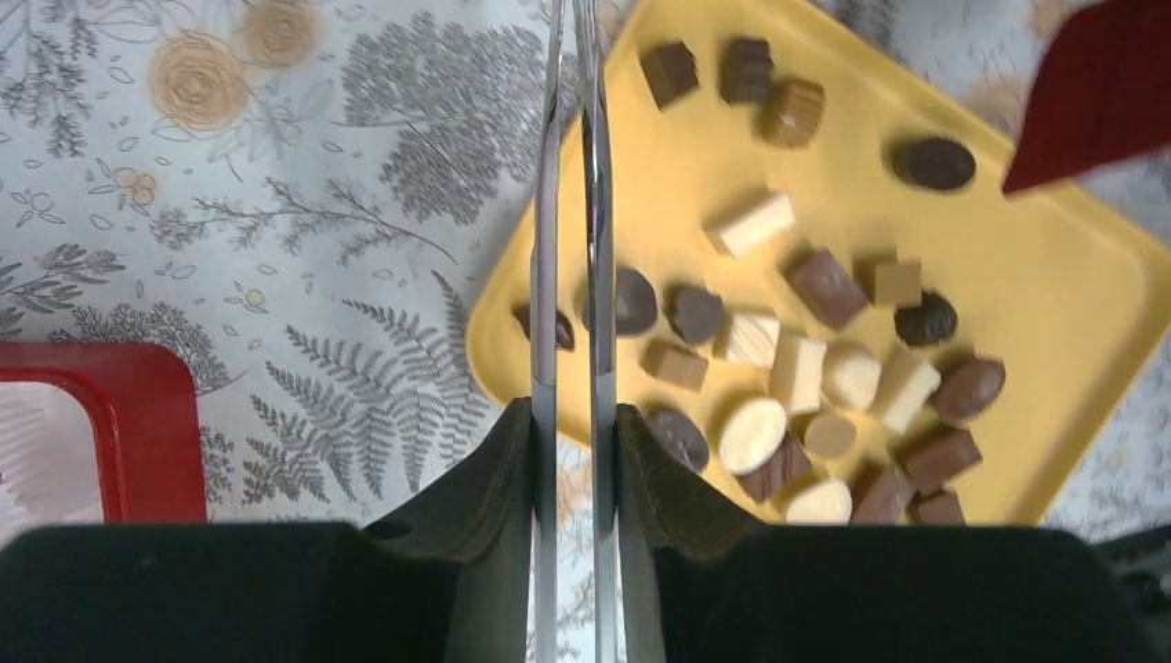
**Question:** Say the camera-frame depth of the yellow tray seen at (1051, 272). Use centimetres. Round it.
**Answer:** approximately 30 cm

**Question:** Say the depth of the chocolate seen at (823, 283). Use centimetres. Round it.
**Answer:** approximately 27 cm

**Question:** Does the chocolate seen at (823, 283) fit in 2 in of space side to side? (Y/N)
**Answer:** Y

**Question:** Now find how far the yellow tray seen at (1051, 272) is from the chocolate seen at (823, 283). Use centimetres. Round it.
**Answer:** approximately 13 cm

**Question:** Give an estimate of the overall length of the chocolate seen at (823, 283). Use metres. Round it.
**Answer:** approximately 0.04 m

